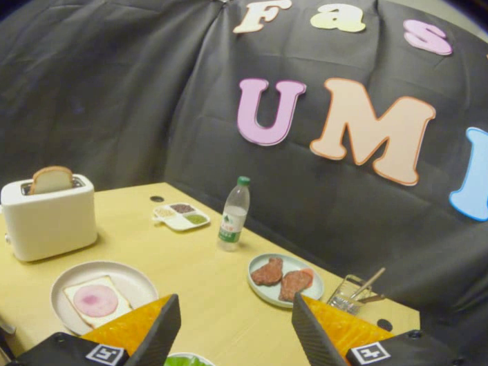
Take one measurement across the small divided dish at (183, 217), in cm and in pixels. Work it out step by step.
Physical span ≈ 18.3 cm
Edges: (153, 217), (208, 217)
Span in pixels = 208 - 153 = 55 px
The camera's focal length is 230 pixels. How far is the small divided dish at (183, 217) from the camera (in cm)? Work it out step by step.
Depth = focal length * physical span / span in pixels = 230 * 18.3 / 55 = 76.5 cm
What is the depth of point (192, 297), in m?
0.43
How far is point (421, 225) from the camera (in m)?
0.51
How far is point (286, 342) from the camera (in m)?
0.36
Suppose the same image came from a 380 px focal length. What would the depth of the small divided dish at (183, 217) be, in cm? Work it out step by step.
Depth = focal length * physical span / span in pixels = 380 * 18.3 / 55 = 126.4 cm
